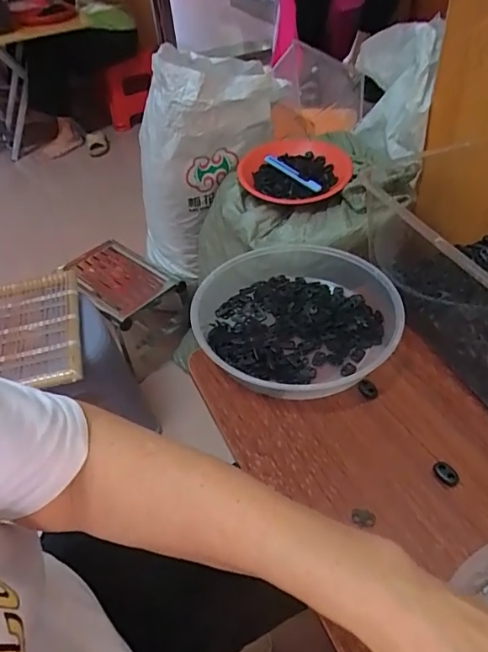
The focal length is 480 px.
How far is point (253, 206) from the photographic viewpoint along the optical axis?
32.72 inches

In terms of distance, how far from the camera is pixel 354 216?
0.80 metres

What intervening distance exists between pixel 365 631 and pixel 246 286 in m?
0.43

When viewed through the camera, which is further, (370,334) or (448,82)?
(448,82)

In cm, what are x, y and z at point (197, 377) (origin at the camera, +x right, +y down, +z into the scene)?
(-5.0, 5.6, 52.0)

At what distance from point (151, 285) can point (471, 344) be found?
85.8 centimetres

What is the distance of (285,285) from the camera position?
611mm

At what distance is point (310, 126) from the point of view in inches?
40.90

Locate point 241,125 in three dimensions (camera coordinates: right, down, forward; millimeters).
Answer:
(-6, -381, 919)

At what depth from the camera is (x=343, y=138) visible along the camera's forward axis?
954 millimetres

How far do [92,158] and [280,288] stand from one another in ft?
6.37

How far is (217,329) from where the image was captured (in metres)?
0.56

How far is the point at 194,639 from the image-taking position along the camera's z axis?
477 mm

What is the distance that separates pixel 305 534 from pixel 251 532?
30 millimetres

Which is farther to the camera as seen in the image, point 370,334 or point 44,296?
point 44,296

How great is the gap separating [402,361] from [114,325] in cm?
81.3

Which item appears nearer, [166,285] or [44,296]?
[44,296]

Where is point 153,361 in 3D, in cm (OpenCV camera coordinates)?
(-23.0, 9.1, 123.2)

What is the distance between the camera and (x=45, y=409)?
0.926 ft

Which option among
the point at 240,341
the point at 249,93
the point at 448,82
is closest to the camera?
the point at 240,341

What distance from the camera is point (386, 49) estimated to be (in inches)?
40.34

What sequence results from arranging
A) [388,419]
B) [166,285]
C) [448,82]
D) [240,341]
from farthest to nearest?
[166,285] → [448,82] → [240,341] → [388,419]

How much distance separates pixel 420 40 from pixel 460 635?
930mm
